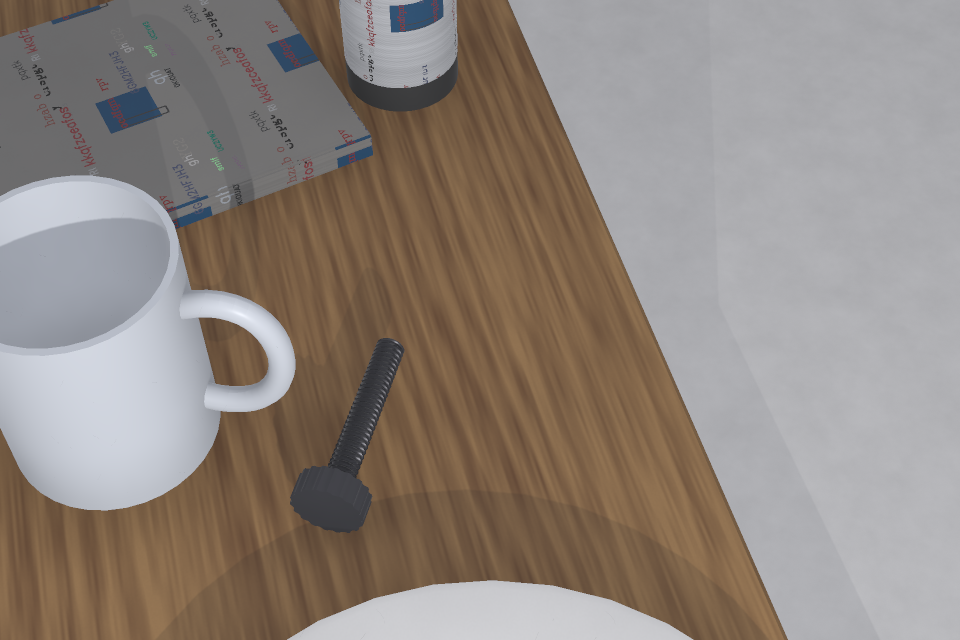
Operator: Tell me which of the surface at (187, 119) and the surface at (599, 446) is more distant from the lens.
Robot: The surface at (187, 119).
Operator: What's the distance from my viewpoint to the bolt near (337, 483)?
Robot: The bolt near (337, 483) sits about 21 inches away.
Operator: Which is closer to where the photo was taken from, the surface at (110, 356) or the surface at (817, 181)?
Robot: The surface at (110, 356) is the nearer one.
